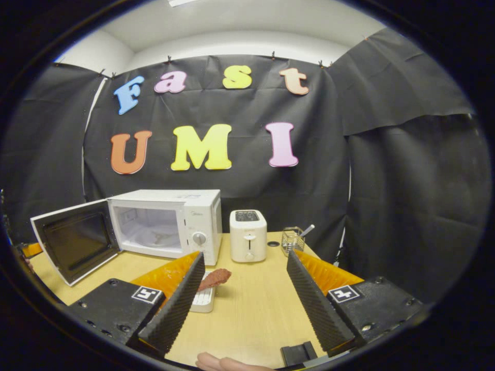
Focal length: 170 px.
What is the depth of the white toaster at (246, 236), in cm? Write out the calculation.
True size ≈ 12.0 cm
Edge pixels: (230, 236), (266, 236)
Apparent size = 266 − 230 = 36 px
Distance from the camera = focal length × true size ÷ apparent size = 170 × 12.0 ÷ 36 = 56.7 cm
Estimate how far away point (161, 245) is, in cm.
54.6
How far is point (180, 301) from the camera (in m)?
0.071
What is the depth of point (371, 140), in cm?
65.5
